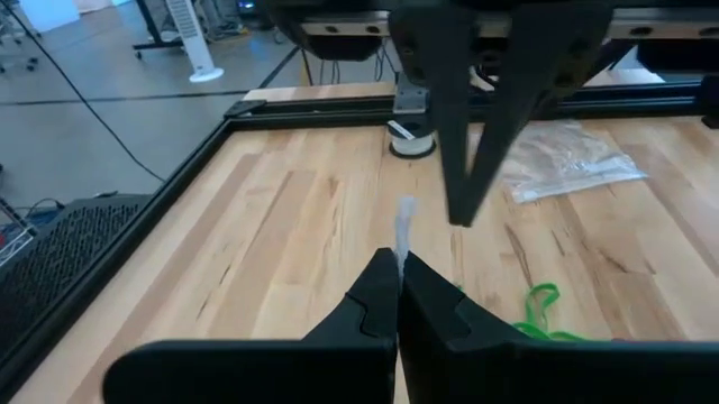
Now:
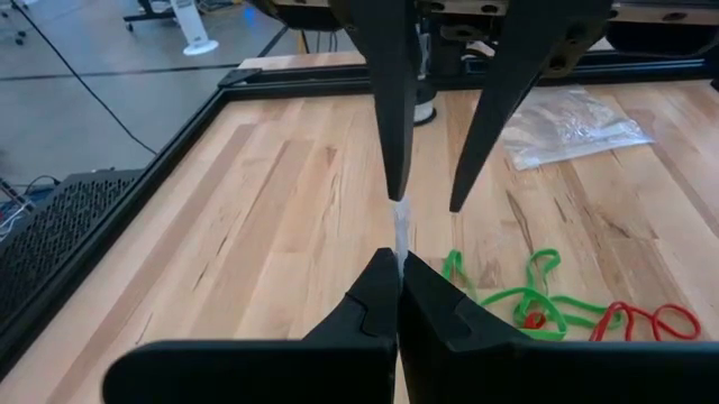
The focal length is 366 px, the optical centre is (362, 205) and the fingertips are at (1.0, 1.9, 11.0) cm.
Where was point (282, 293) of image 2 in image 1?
[283, 325]
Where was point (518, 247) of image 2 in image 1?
[517, 281]
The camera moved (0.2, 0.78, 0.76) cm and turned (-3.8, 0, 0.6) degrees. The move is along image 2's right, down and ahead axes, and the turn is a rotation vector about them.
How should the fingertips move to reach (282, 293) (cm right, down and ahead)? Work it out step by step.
Same point in image 1: (283, 325)
Lens distortion: small
Without the rotation = (283, 325) rotated by (3.8, 0, -0.6) degrees = (286, 299)
Disparity in y = 299 - 293 = 6 px, too small to triangulate
Depth: about 32.0 cm
Right of the camera = (x - centre x) * depth / focal length = (282 - 362) * 32.0 / 366 = -7.0 cm
Down from the camera = (y - centre y) * depth / focal length = (293 - 205) * 32.0 / 366 = 7.7 cm
From the fingertips = (right, down, depth) - fingertips = (-7.0, 7.7, 32.0) - (1.0, 1.9, 11.0) = (-8.0, 5.8, 21.0) cm
Between the fingers? no
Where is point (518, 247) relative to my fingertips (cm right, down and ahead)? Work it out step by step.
Same point in image 1: (517, 281)
Lens distortion: small
Without the rotation = (517, 281) rotated by (3.8, 0, -0.6) degrees = (516, 254)
Disparity in y = 254 - 247 = 7 px, too small to triangulate
Depth: about 32.6 cm
Right of the camera = (x - centre x) * depth / focal length = (518 - 362) * 32.6 / 366 = 13.9 cm
Down from the camera = (y - centre y) * depth / focal length = (247 - 205) * 32.6 / 366 = 3.7 cm
From the fingertips = (right, down, depth) - fingertips = (13.9, 3.7, 32.6) - (1.0, 1.9, 11.0) = (12.9, 1.8, 21.6) cm
Between the fingers? no
